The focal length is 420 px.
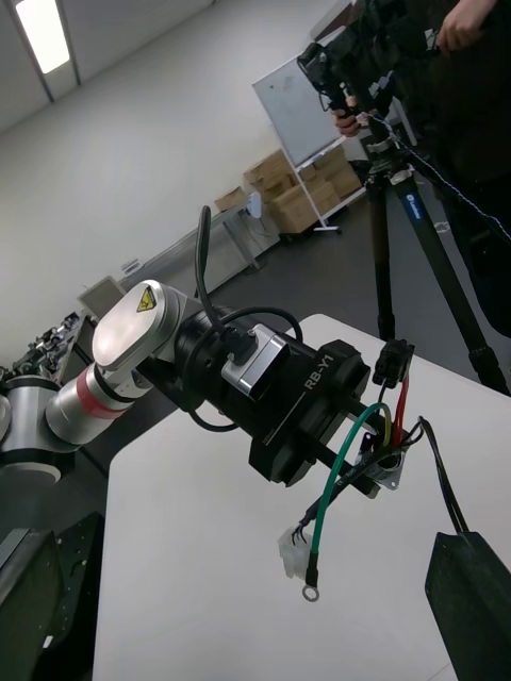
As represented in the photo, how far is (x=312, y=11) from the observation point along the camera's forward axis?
5125 millimetres

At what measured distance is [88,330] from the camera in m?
4.84

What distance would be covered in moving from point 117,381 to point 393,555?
381 mm

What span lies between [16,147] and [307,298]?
3770 millimetres

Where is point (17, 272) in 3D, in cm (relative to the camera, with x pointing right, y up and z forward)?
(-272.5, 80.9, 488.1)

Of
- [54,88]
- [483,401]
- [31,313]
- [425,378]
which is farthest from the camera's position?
[31,313]

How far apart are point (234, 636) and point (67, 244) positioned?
5163mm

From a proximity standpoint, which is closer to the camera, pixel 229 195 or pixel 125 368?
pixel 125 368

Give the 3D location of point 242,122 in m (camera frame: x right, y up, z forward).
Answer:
(-0.091, 2.707, 5.141)

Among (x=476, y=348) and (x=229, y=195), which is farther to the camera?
(x=229, y=195)

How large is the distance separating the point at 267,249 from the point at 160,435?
15.684ft

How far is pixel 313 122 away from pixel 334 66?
4.07 m

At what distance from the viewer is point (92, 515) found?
2.14 m

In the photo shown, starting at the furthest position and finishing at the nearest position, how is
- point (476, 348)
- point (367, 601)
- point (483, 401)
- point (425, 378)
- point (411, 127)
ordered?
point (476, 348) → point (411, 127) → point (425, 378) → point (483, 401) → point (367, 601)

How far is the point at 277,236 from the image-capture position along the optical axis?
5.61 m

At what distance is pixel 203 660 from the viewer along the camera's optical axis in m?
0.52

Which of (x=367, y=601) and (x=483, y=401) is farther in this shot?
(x=483, y=401)

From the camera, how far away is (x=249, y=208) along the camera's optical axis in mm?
5231

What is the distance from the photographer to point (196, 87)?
4.95 m

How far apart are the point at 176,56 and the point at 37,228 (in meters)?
2.58

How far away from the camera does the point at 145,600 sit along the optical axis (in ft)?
2.15

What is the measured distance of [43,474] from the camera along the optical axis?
1.521ft

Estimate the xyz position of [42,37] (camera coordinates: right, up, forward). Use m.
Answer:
(-1.740, 2.553, 3.471)
